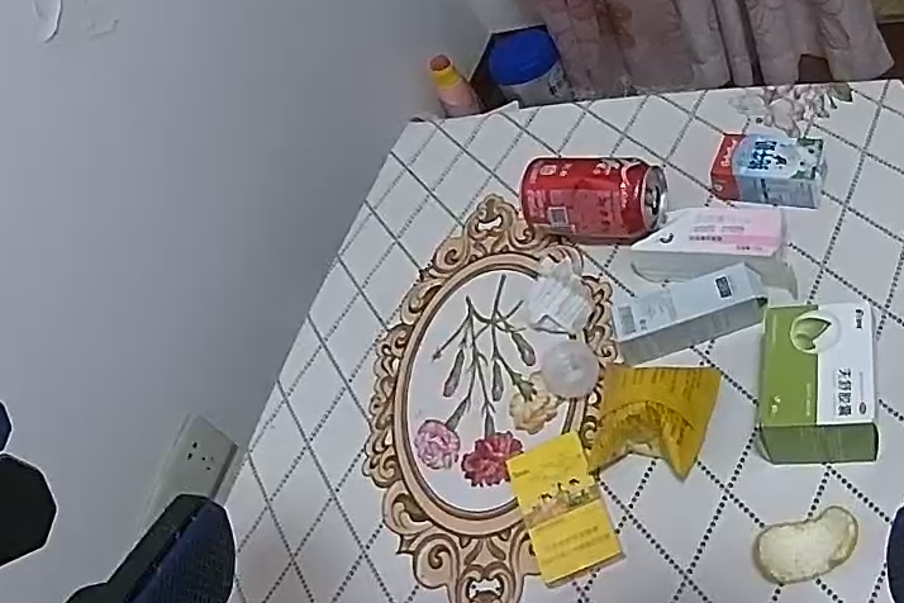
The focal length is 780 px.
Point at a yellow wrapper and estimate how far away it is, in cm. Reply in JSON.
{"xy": [653, 414], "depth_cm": 47.2}
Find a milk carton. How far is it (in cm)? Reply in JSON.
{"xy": [765, 169], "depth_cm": 57.8}
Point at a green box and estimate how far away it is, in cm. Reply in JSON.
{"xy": [814, 383], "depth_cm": 42.7}
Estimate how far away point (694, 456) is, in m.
0.468
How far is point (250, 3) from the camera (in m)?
0.962
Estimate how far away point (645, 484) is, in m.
0.488
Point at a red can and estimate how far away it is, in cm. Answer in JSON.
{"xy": [593, 196], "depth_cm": 59.1}
